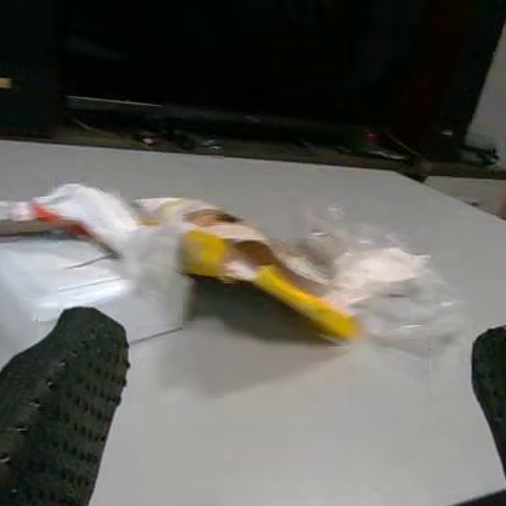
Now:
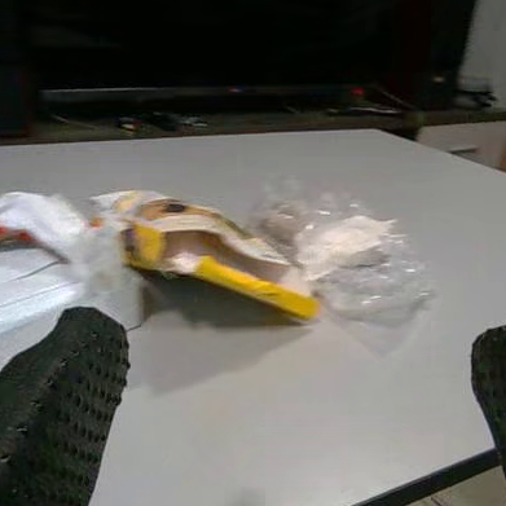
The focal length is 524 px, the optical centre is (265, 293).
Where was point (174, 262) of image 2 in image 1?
[232, 268]
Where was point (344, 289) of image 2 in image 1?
[380, 315]
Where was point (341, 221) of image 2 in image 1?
[377, 251]
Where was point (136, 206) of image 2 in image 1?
[182, 213]
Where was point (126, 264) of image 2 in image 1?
[176, 266]
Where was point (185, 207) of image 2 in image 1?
[236, 219]
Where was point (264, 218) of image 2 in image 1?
[303, 240]
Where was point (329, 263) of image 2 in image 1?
[366, 289]
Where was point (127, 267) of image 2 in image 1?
[176, 269]
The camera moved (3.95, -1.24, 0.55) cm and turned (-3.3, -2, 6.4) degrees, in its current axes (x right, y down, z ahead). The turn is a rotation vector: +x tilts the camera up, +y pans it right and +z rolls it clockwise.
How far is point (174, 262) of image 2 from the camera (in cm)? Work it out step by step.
In image 1: (232, 268)
Lens distortion: small
Corrected for the turn = (232, 268) rotated by (3.3, 2, -6.4) degrees = (246, 241)
Shift in x = 246 − 174 = 72 px
Pixels from centre = 246 − 265 = -19 px
Depth = (focal length × move right − pixels from centre × move ahead) / shift = (524 × 3.95 − (-19) × 0.55) / 72 = (2069.8 − (-10.45)) / 72 = 2080.25 / 72 = 28.9 cm
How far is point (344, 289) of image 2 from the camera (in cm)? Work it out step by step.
In image 1: (380, 315)
Lens distortion: small
Corrected for the turn = (380, 315) rotated by (3.3, 2, -6.4) degrees = (399, 271)
Shift in x = 399 − 344 = 55 px
Pixels from centre = 399 − 265 = 134 px
Depth = (focal length × move right − pixels from centre × move ahead) / shift = (524 × 3.95 − 134 × 0.55) / 55 = (2069.8 − 73.7) / 55 = 1996.1 / 55 = 36.3 cm
